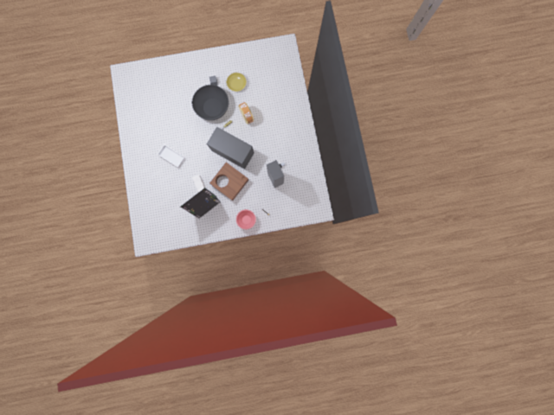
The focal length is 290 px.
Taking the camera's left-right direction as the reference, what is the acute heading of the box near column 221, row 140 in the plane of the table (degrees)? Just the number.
29
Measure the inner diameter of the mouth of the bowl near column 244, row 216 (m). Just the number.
0.07
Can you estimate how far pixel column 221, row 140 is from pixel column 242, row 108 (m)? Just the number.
0.16
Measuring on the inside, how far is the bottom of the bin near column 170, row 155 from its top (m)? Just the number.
0.02
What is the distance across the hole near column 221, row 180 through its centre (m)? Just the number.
0.05
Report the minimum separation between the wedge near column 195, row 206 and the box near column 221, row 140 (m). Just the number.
0.15
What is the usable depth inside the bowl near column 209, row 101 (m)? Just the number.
0.05
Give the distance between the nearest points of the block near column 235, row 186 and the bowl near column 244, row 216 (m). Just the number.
0.06
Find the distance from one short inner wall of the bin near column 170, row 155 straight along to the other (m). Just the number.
0.10
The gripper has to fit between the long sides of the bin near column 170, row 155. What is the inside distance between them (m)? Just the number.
0.05
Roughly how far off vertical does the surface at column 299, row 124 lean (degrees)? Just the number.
90
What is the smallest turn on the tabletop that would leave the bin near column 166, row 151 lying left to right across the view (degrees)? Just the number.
32
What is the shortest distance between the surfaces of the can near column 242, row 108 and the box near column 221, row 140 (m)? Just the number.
0.08
